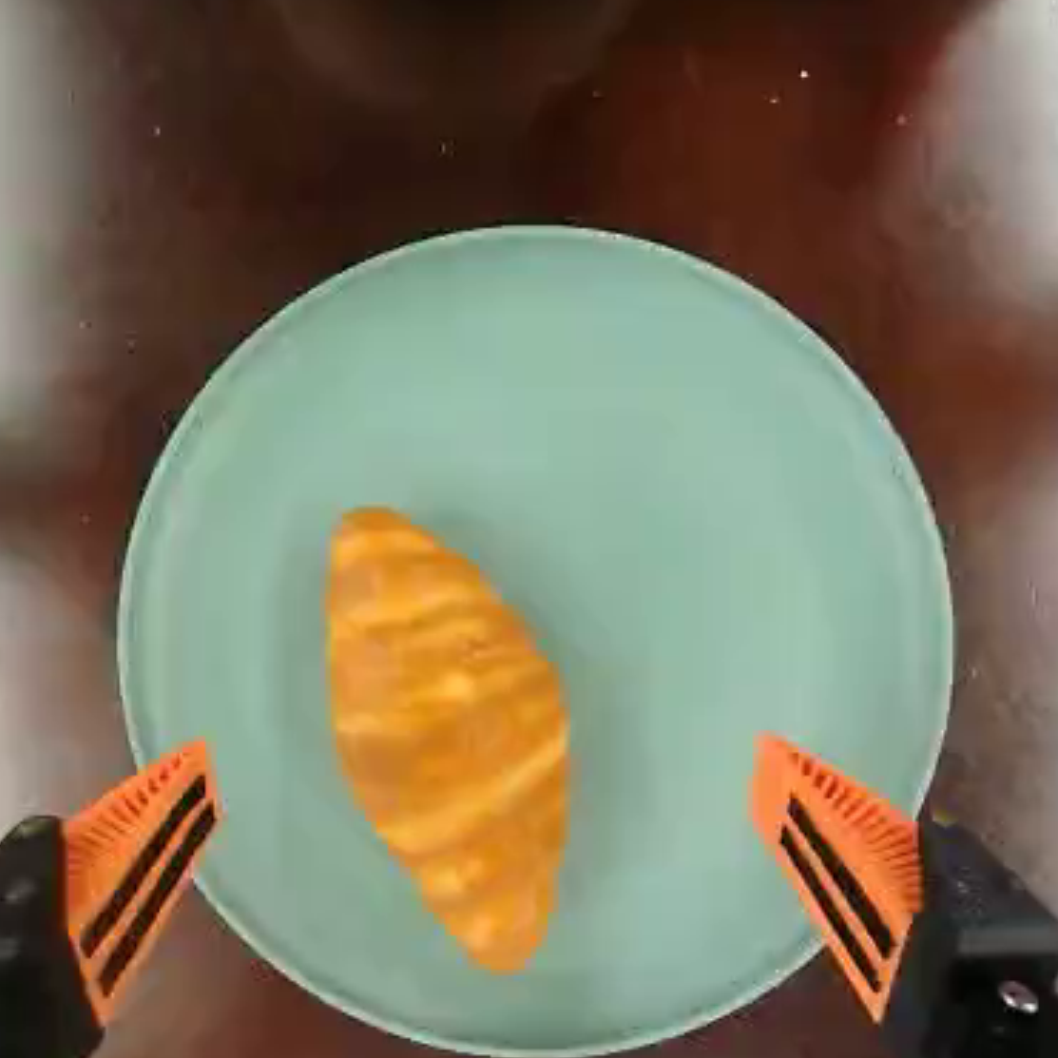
| the croissant at (x=446, y=700) long side | 11 cm |
| measured distance the croissant at (x=446, y=700) to the green plate at (x=663, y=466) | 10 cm |
| width of the croissant at (x=446, y=700) in scene | 6 cm |
